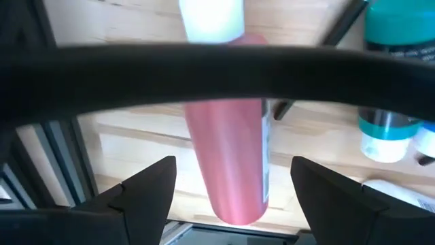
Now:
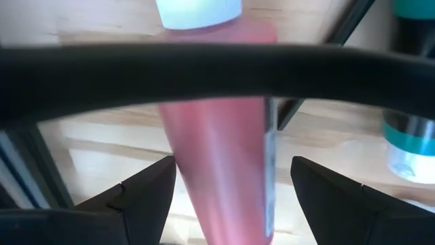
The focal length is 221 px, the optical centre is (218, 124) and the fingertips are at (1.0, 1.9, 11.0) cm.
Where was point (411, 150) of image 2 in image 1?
[377, 136]
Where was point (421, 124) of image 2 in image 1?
[383, 116]
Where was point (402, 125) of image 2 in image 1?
[370, 118]
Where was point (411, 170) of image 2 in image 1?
[376, 152]
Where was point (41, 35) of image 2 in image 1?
[88, 39]
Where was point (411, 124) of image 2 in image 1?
[377, 116]
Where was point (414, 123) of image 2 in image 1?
[379, 116]
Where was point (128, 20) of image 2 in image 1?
[162, 30]
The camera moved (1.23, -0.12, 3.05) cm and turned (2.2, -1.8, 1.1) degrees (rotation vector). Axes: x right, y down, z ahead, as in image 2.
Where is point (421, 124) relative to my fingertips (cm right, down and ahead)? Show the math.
In image 1: (383, 116)
Lens distortion: small
Corrected for the turn = (383, 116) rotated by (-2.2, 1.8, -1.1) degrees = (394, 121)
Disparity in x = 394 - 421 = -27 px
Pixels from centre = 394 - 218 = 176 px
Depth = (focal length * move right - pixels from centre * move ahead) / disparity = (221 * 1.23 - 176 * 3.05) / (-27) = (271.83 - 536.8) / (-27) = -264.97 / (-27) = 9.8 cm
Right of the camera = (x - centre x) * depth / focal length = (421 - 218) * 9.8 / 221 = 9.0 cm
Down from the camera = (y - centre y) * depth / focal length = (124 - 124) * 9.8 / 221 = 0.0 cm
Offset = (right, down, depth) - fingertips = (9.0, 0.0, 9.8) - (1.0, 1.9, 11.0) = (8.0, -1.9, -1.2) cm
Would closing now pinch that exact spot? no
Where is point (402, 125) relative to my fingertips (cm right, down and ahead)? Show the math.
In image 1: (370, 118)
Lens distortion: small
Corrected for the turn = (370, 118) rotated by (-2.2, 1.8, -1.1) degrees = (380, 123)
Disparity in x = 380 - 402 = -22 px
Pixels from centre = 380 - 218 = 162 px
Depth = (focal length * move right - pixels from centre * move ahead) / disparity = (221 * 1.23 - 162 * 3.05) / (-22) = (271.83 - 494.1) / (-22) = -222.27 / (-22) = 10.1 cm
Right of the camera = (x - centre x) * depth / focal length = (402 - 218) * 10.1 / 221 = 8.4 cm
Down from the camera = (y - centre y) * depth / focal length = (125 - 124) * 10.1 / 221 = 0.0 cm
Offset = (right, down, depth) - fingertips = (8.4, 0.0, 10.1) - (1.0, 1.9, 11.0) = (7.4, -1.9, -0.9) cm
Would closing now pinch that exact spot? no
